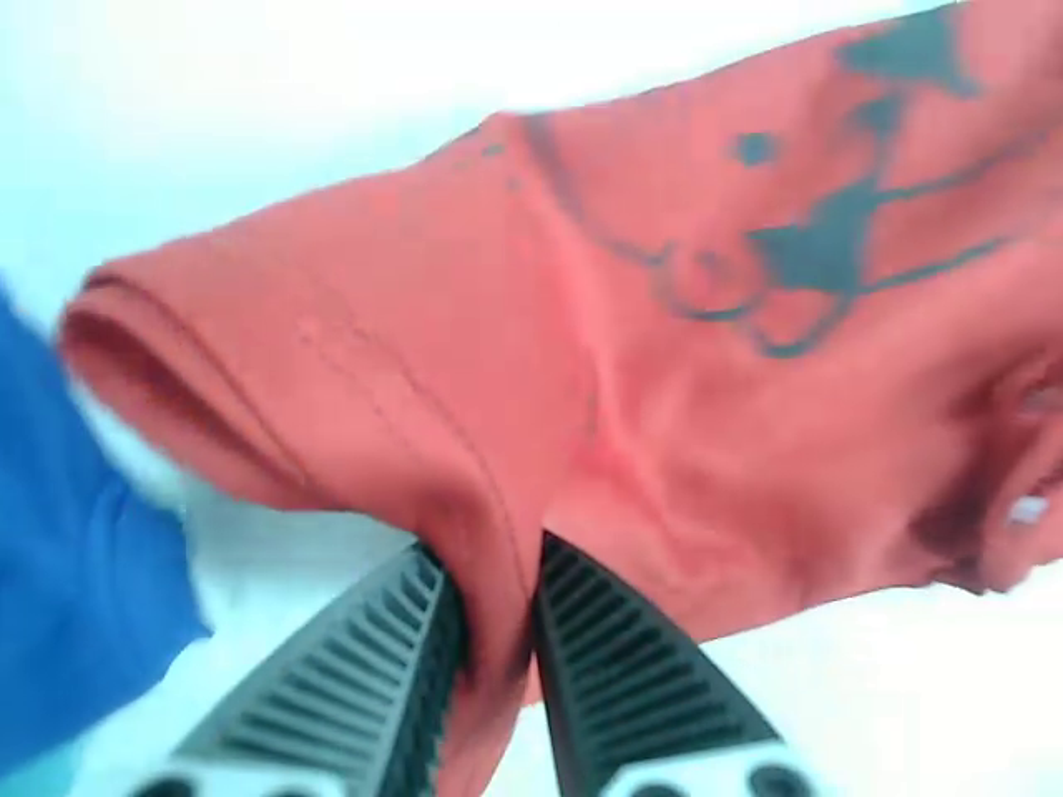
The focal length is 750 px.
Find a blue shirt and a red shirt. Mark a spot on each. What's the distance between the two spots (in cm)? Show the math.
Blue shirt: at (68, 567), depth ≈ 18.4 cm
Red shirt: at (665, 364), depth ≈ 17.1 cm
Offset in the image plane ≈ 15.2 cm
Depth offset = 18.4 − 17.1 = 1.3 cm
Distance = √(offset in the image plane² + depth offset²) = √(15.2² + 1.3²) = 15.3 cm
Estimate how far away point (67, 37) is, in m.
0.189
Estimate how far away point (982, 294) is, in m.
0.162
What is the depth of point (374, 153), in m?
0.191
